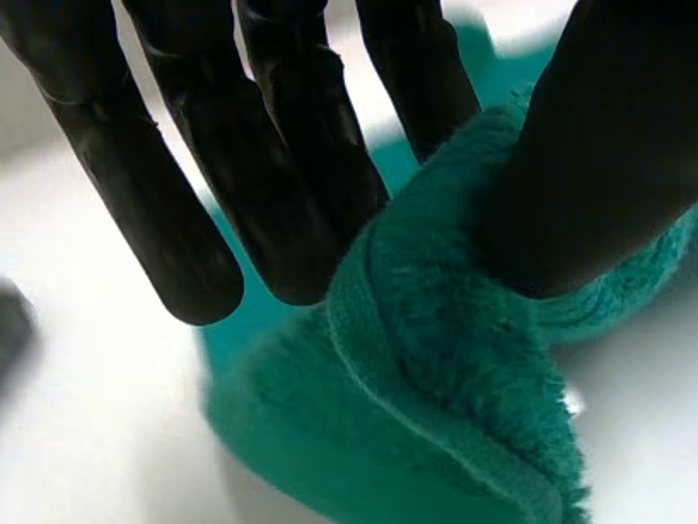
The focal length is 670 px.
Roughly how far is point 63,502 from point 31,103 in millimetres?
489

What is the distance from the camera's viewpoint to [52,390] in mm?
330

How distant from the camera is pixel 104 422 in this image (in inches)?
12.01

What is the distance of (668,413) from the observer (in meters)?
0.251

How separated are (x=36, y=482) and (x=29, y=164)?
1.526 ft

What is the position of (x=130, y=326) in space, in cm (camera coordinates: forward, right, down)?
(35.9, -11.6, 3.5)

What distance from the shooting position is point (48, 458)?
0.295m

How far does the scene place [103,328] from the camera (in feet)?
1.195

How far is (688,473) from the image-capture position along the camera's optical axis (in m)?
0.232

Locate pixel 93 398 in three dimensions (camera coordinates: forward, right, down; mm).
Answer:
(319, -121, 65)

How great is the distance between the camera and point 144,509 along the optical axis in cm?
26.7

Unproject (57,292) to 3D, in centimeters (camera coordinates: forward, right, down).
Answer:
(41.3, -17.7, 1.9)

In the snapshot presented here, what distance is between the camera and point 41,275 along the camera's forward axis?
442mm

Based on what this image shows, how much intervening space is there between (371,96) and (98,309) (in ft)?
0.934

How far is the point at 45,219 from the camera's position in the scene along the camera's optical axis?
0.536 meters

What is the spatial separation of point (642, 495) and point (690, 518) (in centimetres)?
1.7
